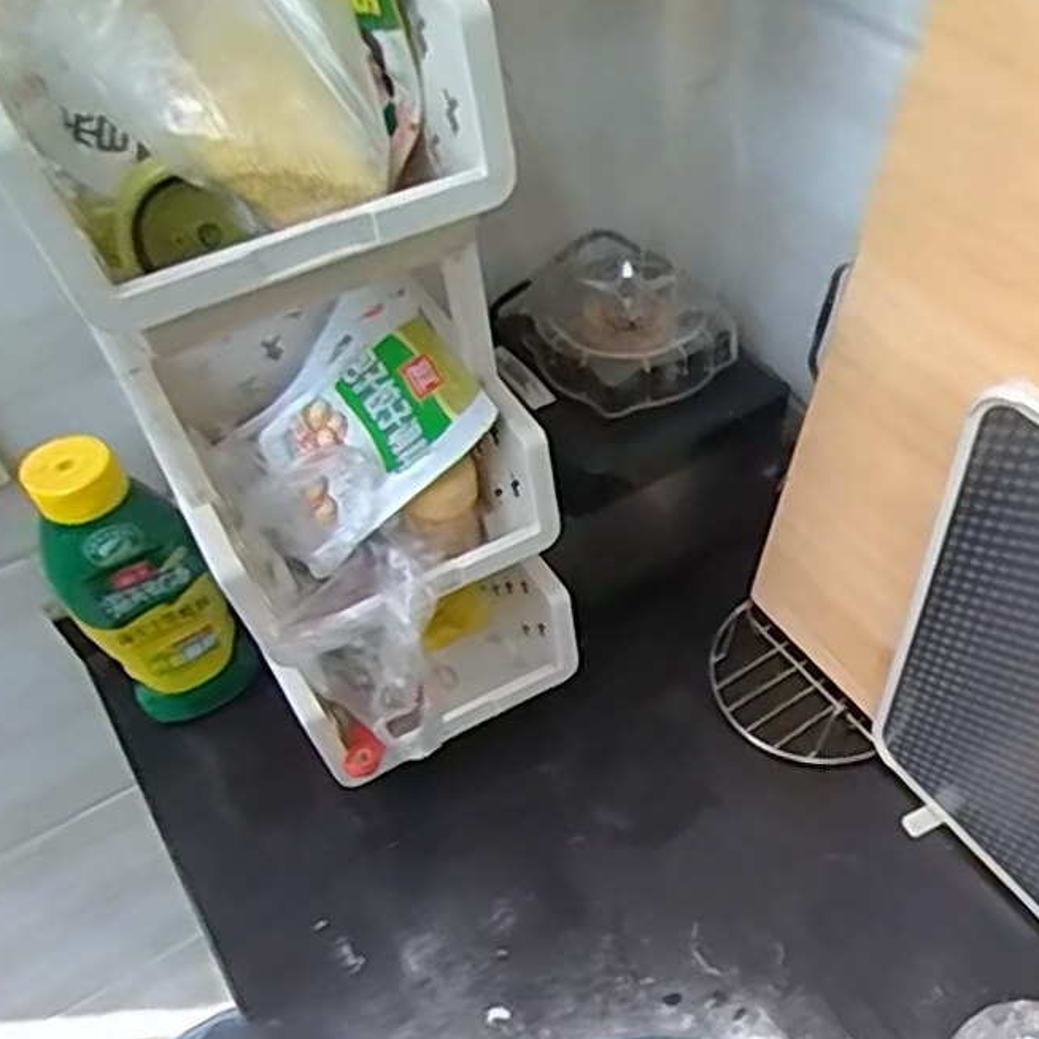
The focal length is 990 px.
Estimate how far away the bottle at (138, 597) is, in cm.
69.5
